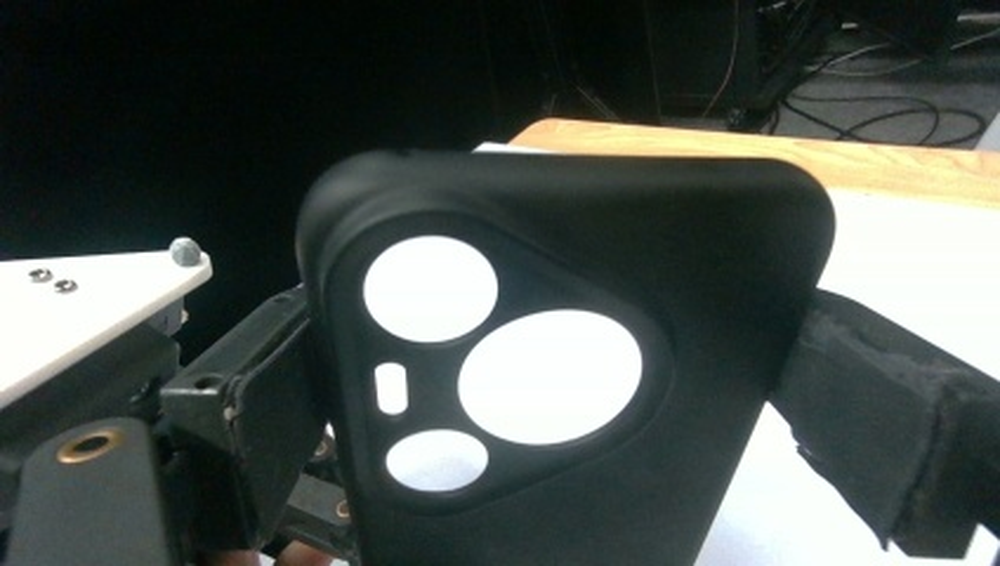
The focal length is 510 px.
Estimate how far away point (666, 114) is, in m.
1.54
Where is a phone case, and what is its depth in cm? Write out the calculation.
Location: (567, 354)
Edge pixels: (321, 358), (781, 358)
Size in the image = 781 - 321 = 460 px
Real size ≈ 7.4 cm
Depth = focal length × real size / size in the image = 510 × 7.4 / 460 = 8.2 cm
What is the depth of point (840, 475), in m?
0.08
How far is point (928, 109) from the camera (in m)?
1.36
